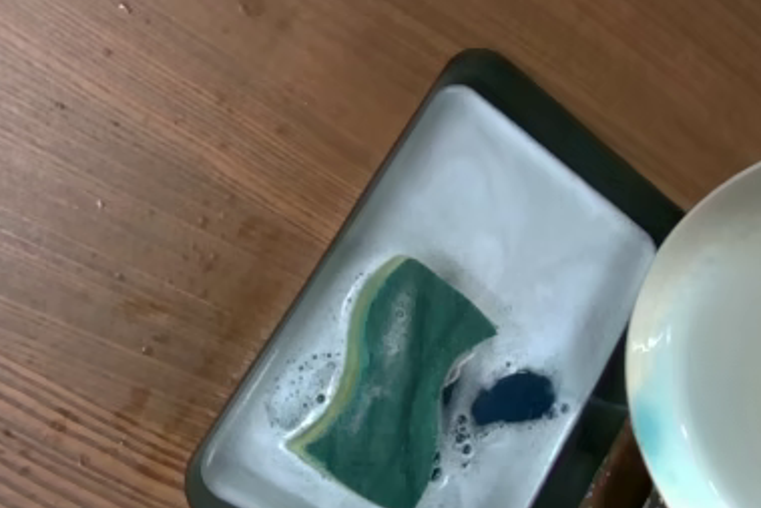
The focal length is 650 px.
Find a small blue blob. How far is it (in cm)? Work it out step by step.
Pixel: (511, 398)
Edge pixels: (507, 375), (517, 423)
Apparent span = sqrt((517 - 507)**2 + (423 - 375)**2) = 49 px
True span ~ 2.8 cm
Depth = focal length * true span / apparent span = 650 * 2.8 / 49 = 37.1 cm
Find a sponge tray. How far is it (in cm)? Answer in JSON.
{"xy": [511, 213], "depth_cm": 37.2}
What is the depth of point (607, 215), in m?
0.393
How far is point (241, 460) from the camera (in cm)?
32.1
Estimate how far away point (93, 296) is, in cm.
30.5
